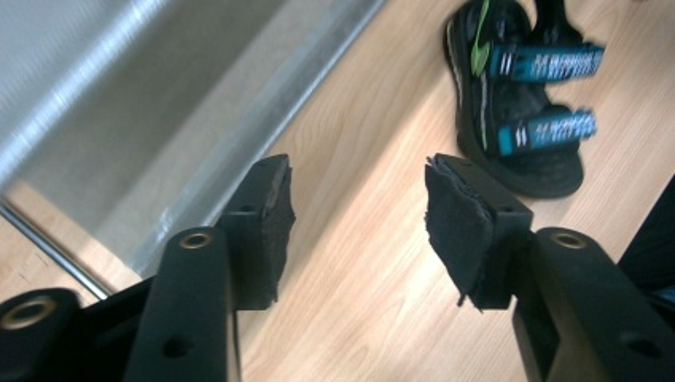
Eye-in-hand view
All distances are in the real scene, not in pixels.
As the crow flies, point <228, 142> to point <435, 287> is 221 mm.
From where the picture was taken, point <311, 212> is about 302 mm away.
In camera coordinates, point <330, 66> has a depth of 323 mm.
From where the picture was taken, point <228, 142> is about 314 mm away.
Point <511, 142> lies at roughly 253 mm from the camera.
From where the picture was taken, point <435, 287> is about 288 mm away.
